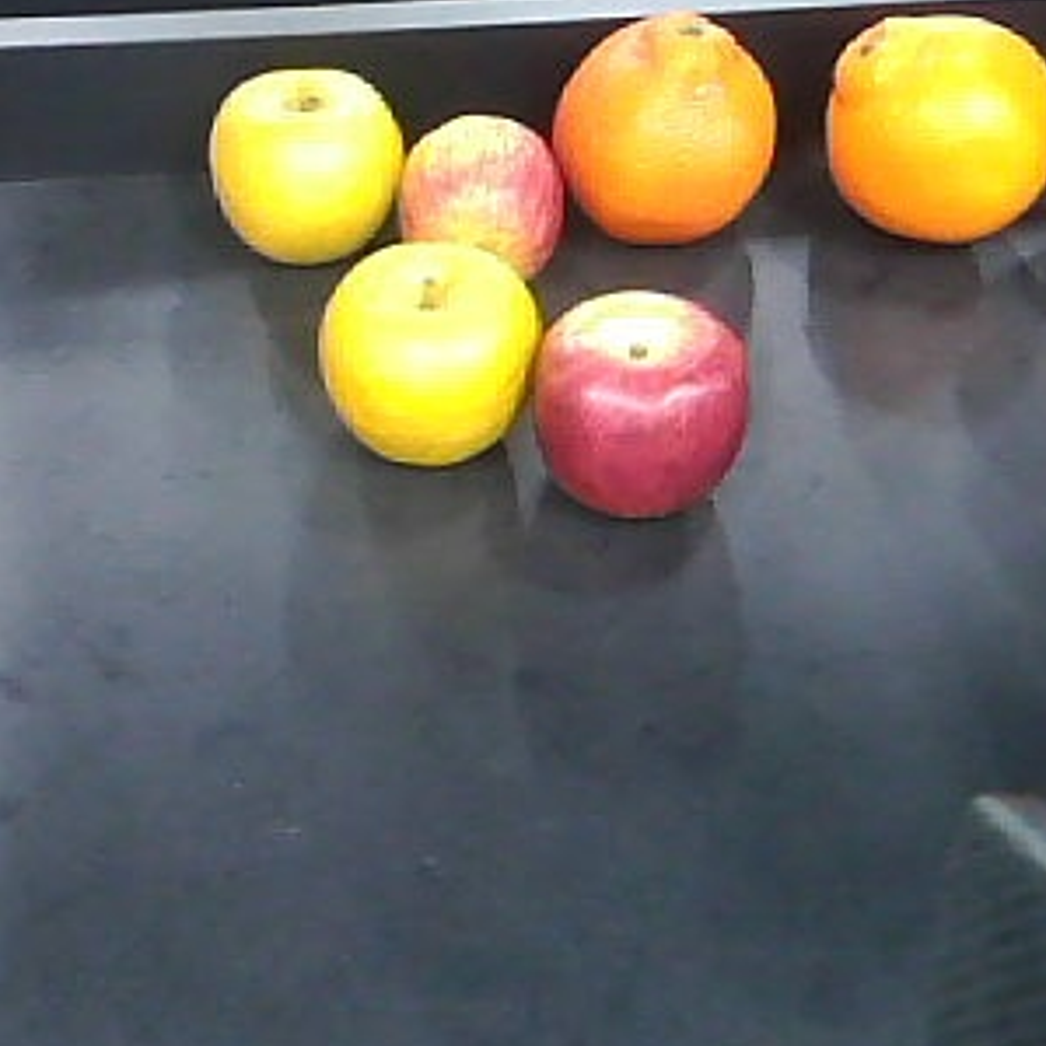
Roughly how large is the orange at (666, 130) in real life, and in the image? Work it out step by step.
True size ≈ 9.1 cm
Endpoints: (616, 30), (716, 230)
Size in pixels = sqrt((716 - 616)^2 + (230 - 30)^2) = 224 px
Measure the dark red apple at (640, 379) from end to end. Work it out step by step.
True size ≈ 8.0 cm
Endpoints: (640, 292), (640, 516)
Size in pixels = 516 - 292 = 224 px
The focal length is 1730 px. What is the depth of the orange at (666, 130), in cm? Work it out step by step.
Distance from the camera = focal length * true size / size in pixels = 1730 * 9.1 / 224 = 70.3 cm
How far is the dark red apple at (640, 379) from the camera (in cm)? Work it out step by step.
Distance from the camera = focal length * true size / size in pixels = 1730 * 8.0 / 224 = 61.8 cm
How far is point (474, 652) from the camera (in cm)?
58.4
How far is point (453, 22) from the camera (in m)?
0.747
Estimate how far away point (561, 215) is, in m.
0.709
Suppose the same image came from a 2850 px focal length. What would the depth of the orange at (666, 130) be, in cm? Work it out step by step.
Distance from the camera = focal length * true size / size in pixels = 2850 * 9.1 / 224 = 115.8 cm
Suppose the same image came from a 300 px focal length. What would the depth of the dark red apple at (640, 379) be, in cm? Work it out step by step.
Distance from the camera = focal length * true size / size in pixels = 300 * 8.0 / 224 = 10.7 cm
